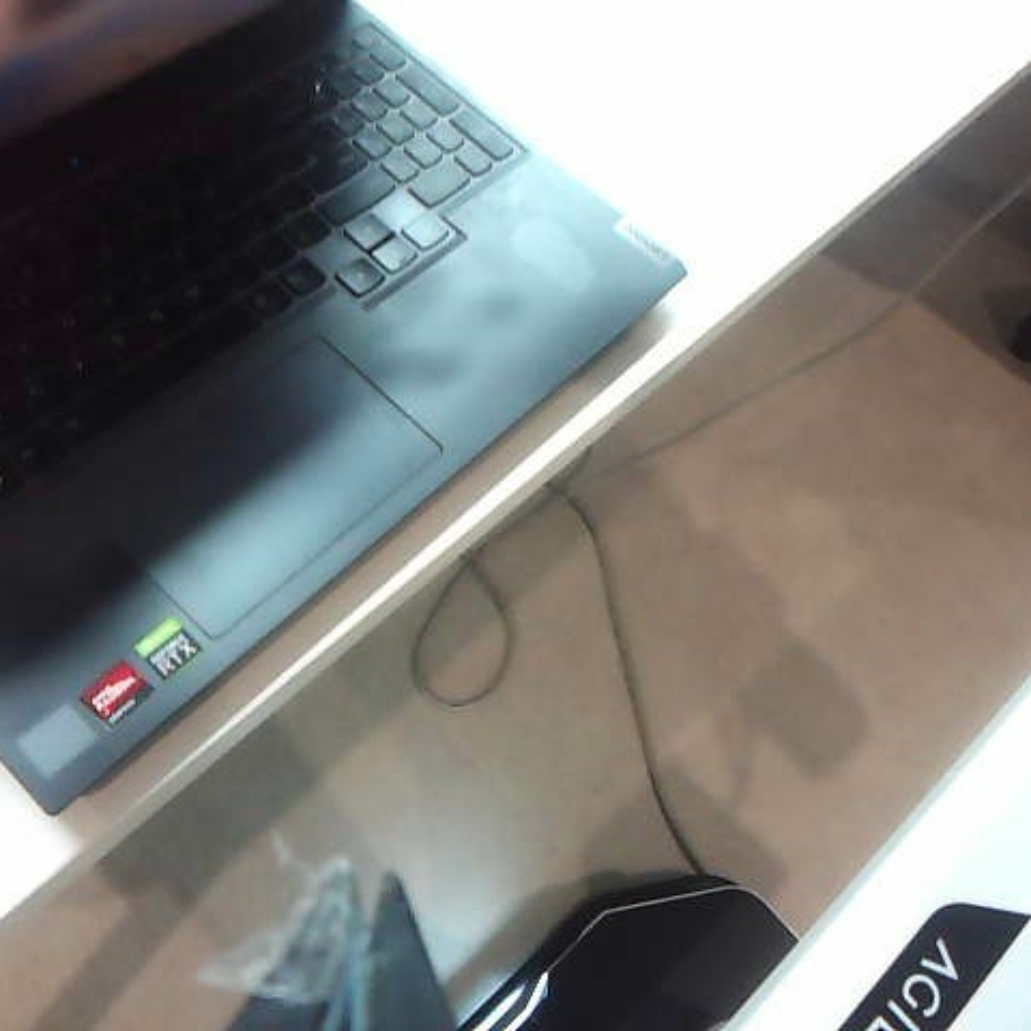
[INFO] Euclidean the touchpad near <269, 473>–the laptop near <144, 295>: 10.0 cm
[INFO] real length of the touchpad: 11.6 cm
